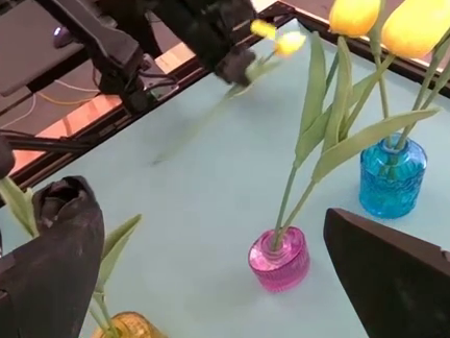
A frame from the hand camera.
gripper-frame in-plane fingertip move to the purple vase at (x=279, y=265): right 3.3 inches and down 6.6 inches
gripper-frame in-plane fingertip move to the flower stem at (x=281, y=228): right 3.3 inches and down 5.1 inches
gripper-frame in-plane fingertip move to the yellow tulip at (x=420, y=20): right 5.2 inches and up 2.7 inches
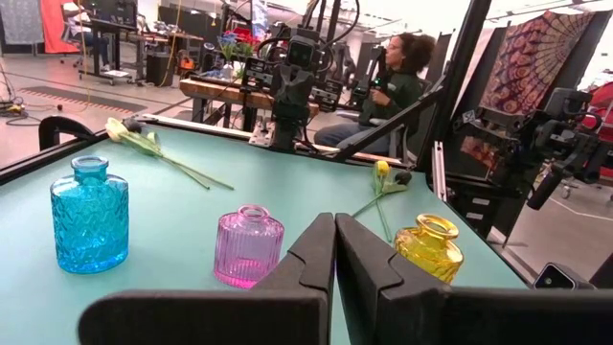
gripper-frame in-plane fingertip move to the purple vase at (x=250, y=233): left 2.7 inches and down 4.2 inches
